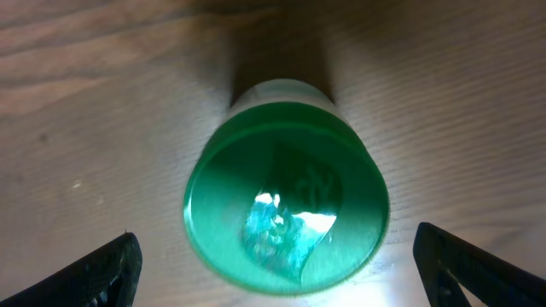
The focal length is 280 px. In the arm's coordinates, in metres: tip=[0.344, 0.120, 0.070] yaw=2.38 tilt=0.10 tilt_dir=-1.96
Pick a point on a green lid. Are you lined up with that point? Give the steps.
Green lid: pixel (287, 197)
Where the gripper would land: (269, 253)
Gap right in the image ≈ 0.006 m
Gap up in the image ≈ 0.025 m
Image right, in the arm's axes = (cos(yaw), sin(yaw)) = (cos(2.38), sin(2.38)) = (-0.724, 0.690)
Image up, in the arm's axes = (-sin(yaw), cos(yaw)) = (-0.690, -0.724)
Move = gap right × image right + gap up × image up = 0.006 × (-0.724, 0.690) + 0.025 × (-0.690, -0.724) = (-0.022, -0.014) m
Goal = tip + move = (0.344, 0.120) + (-0.022, -0.014) = (0.322, 0.106) m
Length of the move = √((-0.022)² + (-0.014)²) = 0.026 m
Lined up (within 0.02 m)? 0.026 ≥ 0.02, so no
